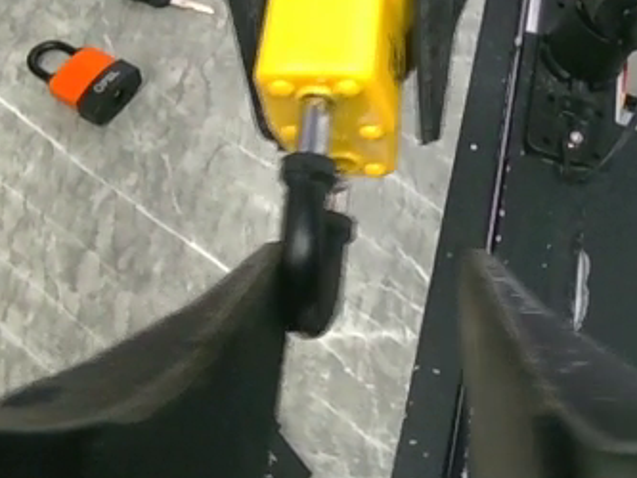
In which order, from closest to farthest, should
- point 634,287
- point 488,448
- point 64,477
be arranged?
point 64,477 → point 488,448 → point 634,287

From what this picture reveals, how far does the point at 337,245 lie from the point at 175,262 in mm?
353

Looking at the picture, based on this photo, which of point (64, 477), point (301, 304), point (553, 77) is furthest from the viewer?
point (553, 77)

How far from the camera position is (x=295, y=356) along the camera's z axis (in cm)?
46.7

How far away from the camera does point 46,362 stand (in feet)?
1.474

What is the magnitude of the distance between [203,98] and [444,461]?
0.951 feet

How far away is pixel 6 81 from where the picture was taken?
0.517 meters

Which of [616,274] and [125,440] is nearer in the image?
[125,440]

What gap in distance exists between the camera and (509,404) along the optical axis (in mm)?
77

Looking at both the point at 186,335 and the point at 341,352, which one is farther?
the point at 341,352

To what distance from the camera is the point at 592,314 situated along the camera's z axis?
497 mm

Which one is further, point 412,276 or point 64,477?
point 412,276

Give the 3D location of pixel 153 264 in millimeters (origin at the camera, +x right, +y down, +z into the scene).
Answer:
(-100, 15, 479)

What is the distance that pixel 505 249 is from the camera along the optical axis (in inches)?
20.14

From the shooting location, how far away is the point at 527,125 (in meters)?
0.550

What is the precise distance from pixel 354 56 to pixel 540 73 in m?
0.473

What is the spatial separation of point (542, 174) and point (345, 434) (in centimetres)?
23.6

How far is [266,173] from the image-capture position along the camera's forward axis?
514 mm

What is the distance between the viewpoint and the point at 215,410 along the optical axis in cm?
9.0

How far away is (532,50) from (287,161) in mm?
502

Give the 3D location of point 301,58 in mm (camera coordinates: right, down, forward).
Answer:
(-3, -33, 136)

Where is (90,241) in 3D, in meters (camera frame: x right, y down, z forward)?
(-0.138, 0.001, 0.480)

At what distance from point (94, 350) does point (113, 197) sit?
0.098 m
